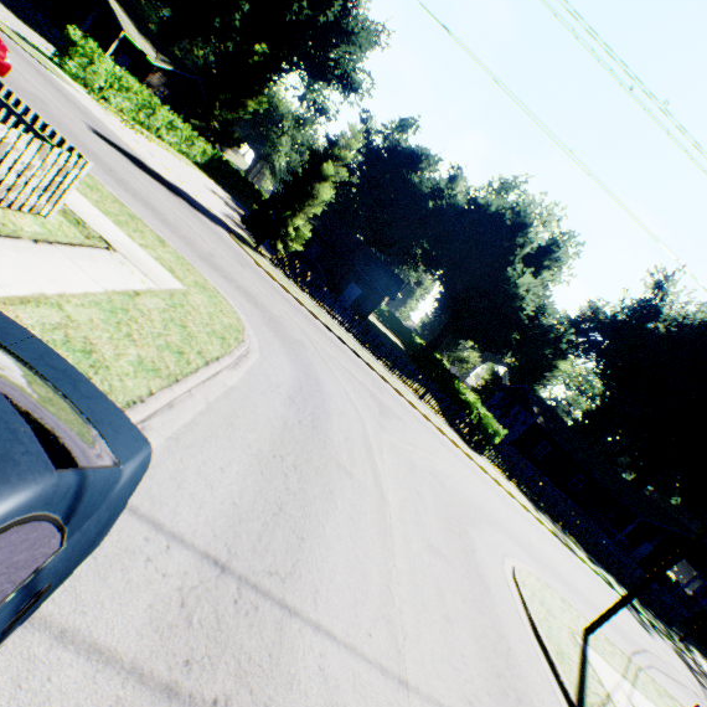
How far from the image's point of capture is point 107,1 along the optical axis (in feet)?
96.0

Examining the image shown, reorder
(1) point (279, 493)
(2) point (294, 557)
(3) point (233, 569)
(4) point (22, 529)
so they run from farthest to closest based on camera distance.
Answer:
(1) point (279, 493) > (2) point (294, 557) > (3) point (233, 569) > (4) point (22, 529)

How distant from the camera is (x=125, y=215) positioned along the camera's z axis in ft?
33.2

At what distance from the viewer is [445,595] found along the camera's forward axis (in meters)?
7.18

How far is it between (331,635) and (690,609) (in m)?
51.9

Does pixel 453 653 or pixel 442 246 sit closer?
pixel 453 653

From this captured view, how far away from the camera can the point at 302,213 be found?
23347 mm

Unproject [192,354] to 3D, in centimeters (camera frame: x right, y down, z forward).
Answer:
(-280, 0, 691)

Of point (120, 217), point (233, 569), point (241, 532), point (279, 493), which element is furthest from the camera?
point (120, 217)

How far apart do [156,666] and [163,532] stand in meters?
1.13

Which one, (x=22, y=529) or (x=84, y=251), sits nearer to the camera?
(x=22, y=529)

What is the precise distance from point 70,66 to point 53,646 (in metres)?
29.8

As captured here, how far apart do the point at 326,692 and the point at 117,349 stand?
4.66 metres

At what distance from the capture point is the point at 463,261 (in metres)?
39.4

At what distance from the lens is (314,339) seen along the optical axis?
51.9 feet

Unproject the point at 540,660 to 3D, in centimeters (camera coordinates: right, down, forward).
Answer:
(367, 600, 807)

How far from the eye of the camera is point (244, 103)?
44.1m

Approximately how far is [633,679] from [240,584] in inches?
522

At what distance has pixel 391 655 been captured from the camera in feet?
16.2

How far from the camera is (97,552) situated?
3.28 metres

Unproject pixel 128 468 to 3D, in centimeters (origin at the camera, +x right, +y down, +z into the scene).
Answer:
(-146, 74, 259)

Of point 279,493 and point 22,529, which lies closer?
point 22,529

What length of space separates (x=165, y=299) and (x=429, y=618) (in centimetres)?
727
